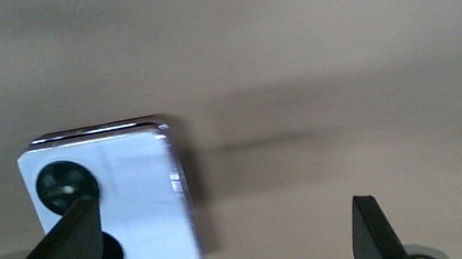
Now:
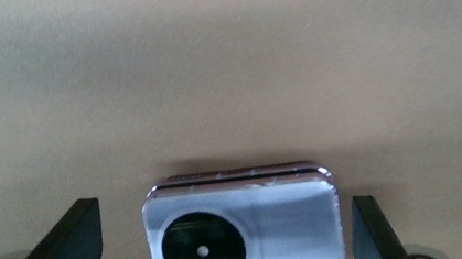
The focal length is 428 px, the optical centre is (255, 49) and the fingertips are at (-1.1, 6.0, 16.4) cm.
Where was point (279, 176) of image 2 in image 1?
[123, 130]
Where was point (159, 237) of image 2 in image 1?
[33, 181]
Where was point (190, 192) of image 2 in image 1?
[53, 146]
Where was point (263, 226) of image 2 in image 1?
[113, 169]
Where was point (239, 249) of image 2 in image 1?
[95, 188]
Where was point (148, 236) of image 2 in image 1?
[24, 181]
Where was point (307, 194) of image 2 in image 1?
[143, 142]
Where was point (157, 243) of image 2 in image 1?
[32, 185]
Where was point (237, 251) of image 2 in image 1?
[94, 190]
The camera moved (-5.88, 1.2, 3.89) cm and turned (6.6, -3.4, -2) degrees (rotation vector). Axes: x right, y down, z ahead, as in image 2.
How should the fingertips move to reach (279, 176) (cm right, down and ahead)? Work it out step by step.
Same point in image 1: (123, 130)
Lens distortion: small
Corrected for the turn = (123, 130) rotated by (-6.6, 3.4, 2) degrees = (143, 176)
Parallax in x = 143 - 279 = -136 px
Pixels from centre = 143 - 255 = -112 px
Depth = (focal length · move right - pixels from centre · move ahead) / parallax = (428 · (-5.88) - (-112) · 3.89) / (-136) = (-2516.64 - (-435.68)) / (-136) = -2080.96 / (-136) = 15.3 cm
Right of the camera = (x - centre x) · depth / focal length = (279 - 255) · 15.3 / 428 = 0.9 cm
Down from the camera = (y - centre y) · depth / focal length = (176 - 49) · 15.3 / 428 = 4.5 cm
Offset = (right, down, depth) - fingertips = (0.9, 4.5, 15.3) - (-1.1, 6.0, 16.4) = (2.0, -1.5, -1.1) cm
If I closed now, would that point be between the fingertips? maybe
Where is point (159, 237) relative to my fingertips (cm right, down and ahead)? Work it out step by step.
Same point in image 1: (33, 181)
Lens distortion: small
Corrected for the turn = (33, 181) rotated by (-6.6, 3.4, 2) degrees = (51, 225)
Parallax in x = 51 - 159 = -108 px
Pixels from centre = 51 - 255 = -204 px
Depth = (focal length · move right - pixels from centre · move ahead) / parallax = (428 · (-5.88) - (-204) · 3.89) / (-108) = (-2516.64 - (-793.56)) / (-108) = -1723.08 / (-108) = 16.0 cm
Right of the camera = (x - centre x) · depth / focal length = (159 - 255) · 16.0 / 428 = -3.6 cm
Down from the camera = (y - centre y) · depth / focal length = (237 - 49) · 16.0 / 428 = 7.0 cm
Offset = (right, down, depth) - fingertips = (-3.6, 7.0, 16.0) - (-1.1, 6.0, 16.4) = (-2.5, 1.0, -0.4) cm
If I closed now, would that point be between the fingertips? maybe
